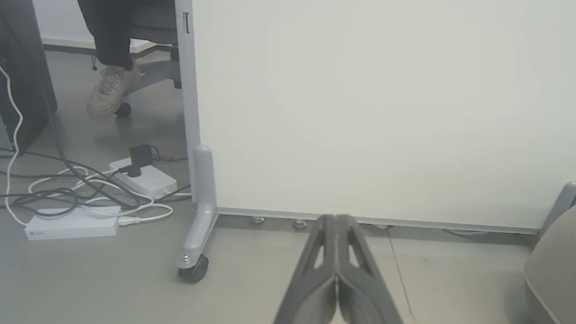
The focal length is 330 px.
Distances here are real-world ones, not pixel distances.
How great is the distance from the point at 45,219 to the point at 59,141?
56.9 cm

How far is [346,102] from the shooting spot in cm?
71.4

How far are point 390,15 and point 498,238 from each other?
73.7 cm

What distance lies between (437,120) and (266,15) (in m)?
0.417

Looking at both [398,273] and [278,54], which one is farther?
[398,273]

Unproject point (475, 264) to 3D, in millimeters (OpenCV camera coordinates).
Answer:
(508, 276, 806)

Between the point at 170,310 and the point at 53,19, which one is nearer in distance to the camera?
the point at 170,310

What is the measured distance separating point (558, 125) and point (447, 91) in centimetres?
30.6

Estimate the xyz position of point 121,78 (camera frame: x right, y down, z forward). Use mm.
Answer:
(-655, -328, 1465)

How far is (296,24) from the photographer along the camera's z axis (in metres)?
0.655

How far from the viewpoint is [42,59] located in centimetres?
151.5

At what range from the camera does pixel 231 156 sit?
0.790 meters

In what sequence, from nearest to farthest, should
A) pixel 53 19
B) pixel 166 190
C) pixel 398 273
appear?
1. pixel 398 273
2. pixel 166 190
3. pixel 53 19

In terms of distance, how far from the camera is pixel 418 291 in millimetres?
714

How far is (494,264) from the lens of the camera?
804mm

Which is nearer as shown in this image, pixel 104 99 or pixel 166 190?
pixel 166 190

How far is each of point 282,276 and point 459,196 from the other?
1.630 feet

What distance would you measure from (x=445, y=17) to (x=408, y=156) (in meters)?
0.299

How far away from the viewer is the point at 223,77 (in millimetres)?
709

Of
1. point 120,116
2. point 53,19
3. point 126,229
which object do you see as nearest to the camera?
point 126,229

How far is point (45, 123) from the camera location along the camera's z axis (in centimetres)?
146.5

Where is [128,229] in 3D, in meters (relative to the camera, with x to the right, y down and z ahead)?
(-0.399, 0.172, 0.888)

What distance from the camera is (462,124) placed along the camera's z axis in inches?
28.21
